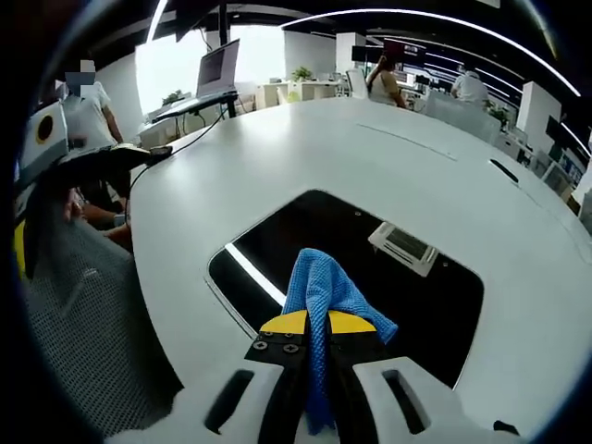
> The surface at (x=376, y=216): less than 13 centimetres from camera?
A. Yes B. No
B.
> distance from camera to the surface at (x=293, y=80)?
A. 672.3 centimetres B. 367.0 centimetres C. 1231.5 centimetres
B.
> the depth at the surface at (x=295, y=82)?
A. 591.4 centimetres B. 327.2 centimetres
B.
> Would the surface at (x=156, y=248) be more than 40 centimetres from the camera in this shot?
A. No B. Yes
A.
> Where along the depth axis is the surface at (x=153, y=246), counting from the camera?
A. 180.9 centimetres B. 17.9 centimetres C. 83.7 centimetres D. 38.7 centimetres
B.
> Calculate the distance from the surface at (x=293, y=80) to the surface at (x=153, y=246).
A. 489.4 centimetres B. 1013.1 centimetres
A.
